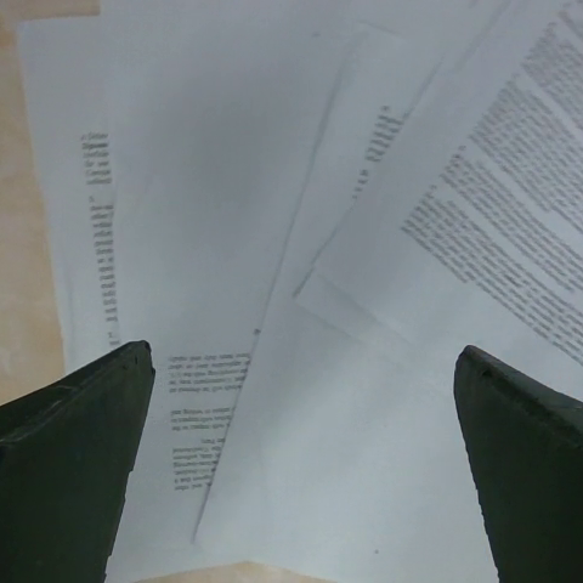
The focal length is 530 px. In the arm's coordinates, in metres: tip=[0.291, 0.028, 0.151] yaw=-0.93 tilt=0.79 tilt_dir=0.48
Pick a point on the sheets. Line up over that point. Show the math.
Sheets: at (296, 402)
Spot straight below the gripper: (259, 304)
Gap right in the image: about 0.021 m
Gap up in the image: about -0.054 m
Image right, in the arm's axes = (cos(yaw), sin(yaw)) = (cos(-0.93), sin(-0.93)) = (0.598, -0.802)
Image up, in the arm's axes = (-sin(yaw), cos(yaw)) = (0.802, 0.598)
Move = gap right * image right + gap up * image up = 0.021 * (0.598, -0.802) + (-0.054) * (0.802, 0.598) = (-0.031, -0.049) m
New position = tip + move = (0.291, 0.028) + (-0.031, -0.049) = (0.260, -0.021) m
Length of the move = sqrt((-0.031)^2 + (-0.049)^2) = 0.058 m
Lined up before moving (within 0.02 m)? 0.058 >= 0.02, so no
